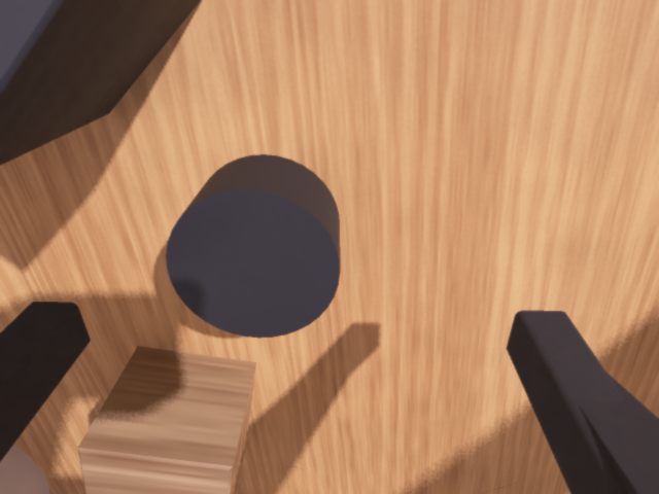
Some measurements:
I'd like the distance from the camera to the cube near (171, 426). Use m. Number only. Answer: 0.127
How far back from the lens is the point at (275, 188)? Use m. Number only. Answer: 0.099
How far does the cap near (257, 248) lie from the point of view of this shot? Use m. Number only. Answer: 0.103
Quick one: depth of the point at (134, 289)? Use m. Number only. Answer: 0.141
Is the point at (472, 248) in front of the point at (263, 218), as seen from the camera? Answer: no
